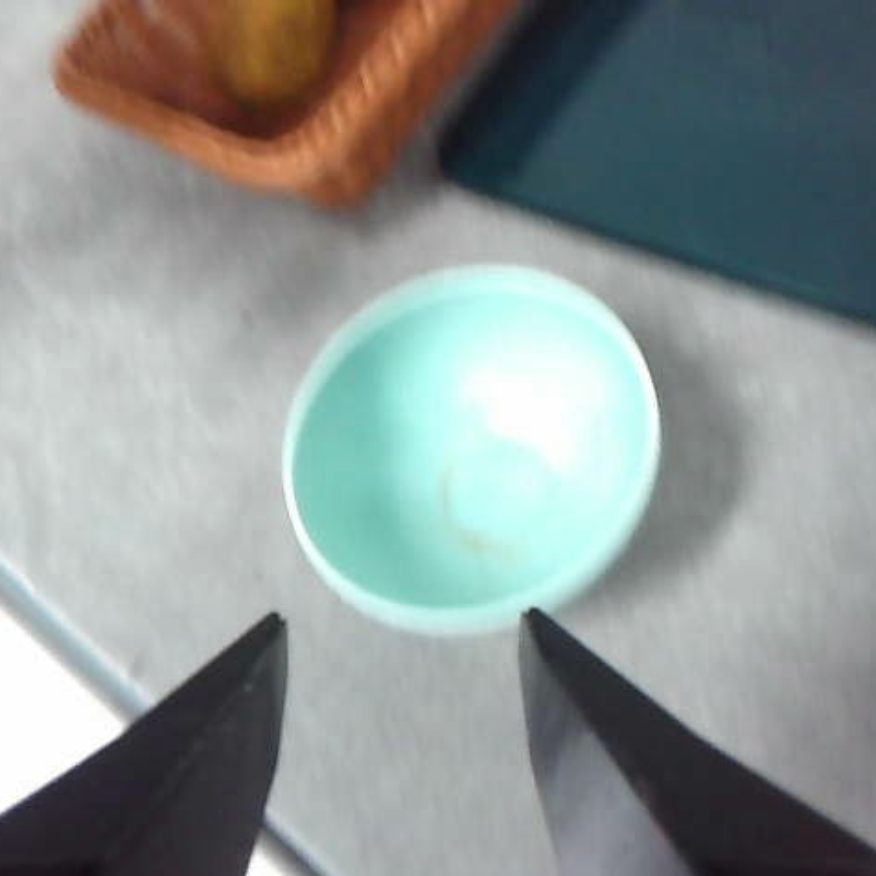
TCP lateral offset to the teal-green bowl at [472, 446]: Right 0.03 metres
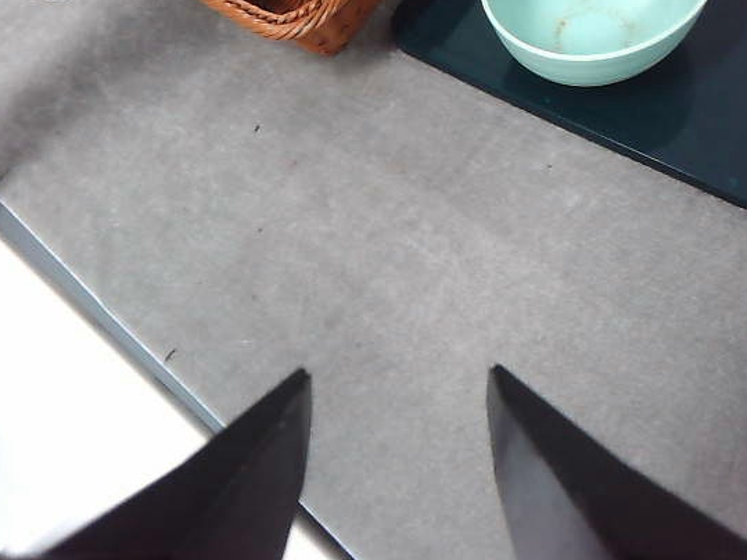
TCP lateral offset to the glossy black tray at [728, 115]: Right 0.18 metres
